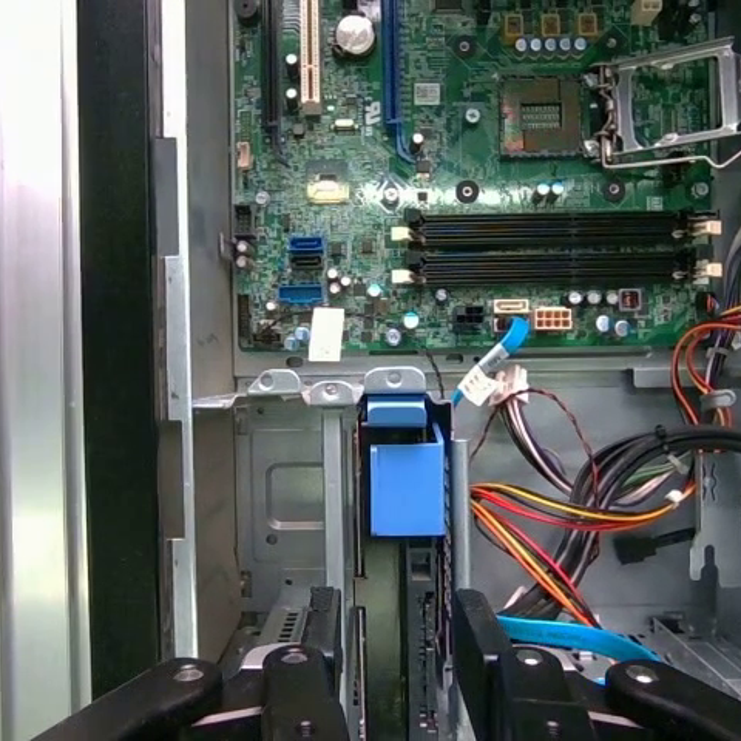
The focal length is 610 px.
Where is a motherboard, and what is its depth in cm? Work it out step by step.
Pixel: (428, 189)
Opposite edges: (235, 176), (710, 176)
Span in pixels = 710 - 235 = 475 px
Physical span ≈ 24.3 cm
Depth = focal length · physical span / span in pixels = 610 · 24.3 / 475 = 31.2 cm
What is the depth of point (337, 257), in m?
0.313
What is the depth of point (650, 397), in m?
0.321
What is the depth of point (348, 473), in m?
0.182
